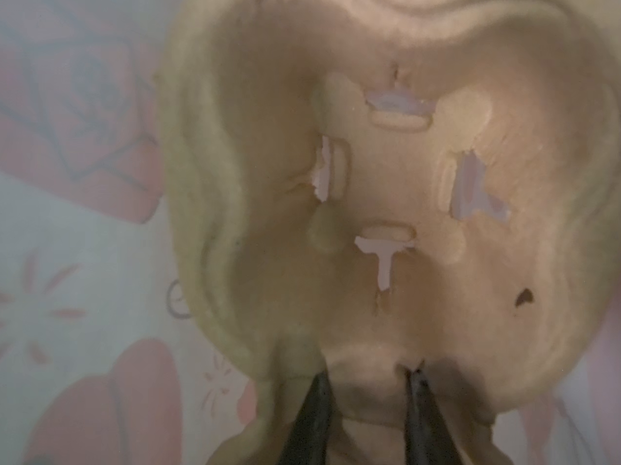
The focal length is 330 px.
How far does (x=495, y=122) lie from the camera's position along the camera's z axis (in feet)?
0.30

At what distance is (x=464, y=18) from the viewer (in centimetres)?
6.3

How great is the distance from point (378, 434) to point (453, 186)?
0.07 m

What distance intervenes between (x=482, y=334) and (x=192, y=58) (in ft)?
0.33

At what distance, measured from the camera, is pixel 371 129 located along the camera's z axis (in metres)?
0.10

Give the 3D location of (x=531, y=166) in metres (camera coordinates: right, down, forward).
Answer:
(0.059, -0.017, 0.080)

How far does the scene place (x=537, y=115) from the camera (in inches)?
2.98

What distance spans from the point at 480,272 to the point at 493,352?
0.02 metres

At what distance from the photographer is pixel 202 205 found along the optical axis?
0.273ft

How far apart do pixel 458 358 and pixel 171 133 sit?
0.298ft

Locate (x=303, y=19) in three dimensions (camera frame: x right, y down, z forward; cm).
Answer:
(-0.1, -4.5, 7.2)

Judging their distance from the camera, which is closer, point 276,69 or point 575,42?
point 575,42

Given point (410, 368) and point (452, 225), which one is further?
point (452, 225)

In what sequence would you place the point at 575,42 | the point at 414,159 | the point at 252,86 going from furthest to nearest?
the point at 414,159 > the point at 252,86 > the point at 575,42

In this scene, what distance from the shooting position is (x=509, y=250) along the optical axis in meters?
0.09

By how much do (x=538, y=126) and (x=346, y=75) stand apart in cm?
5.3

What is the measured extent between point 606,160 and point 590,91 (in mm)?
14

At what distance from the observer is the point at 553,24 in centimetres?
5.8

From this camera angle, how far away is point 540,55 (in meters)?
0.07

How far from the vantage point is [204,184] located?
0.266ft

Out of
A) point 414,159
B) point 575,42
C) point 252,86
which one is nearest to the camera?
point 575,42

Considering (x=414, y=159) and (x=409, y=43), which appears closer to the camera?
(x=409, y=43)

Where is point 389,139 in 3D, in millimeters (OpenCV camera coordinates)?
(27, -29, 106)
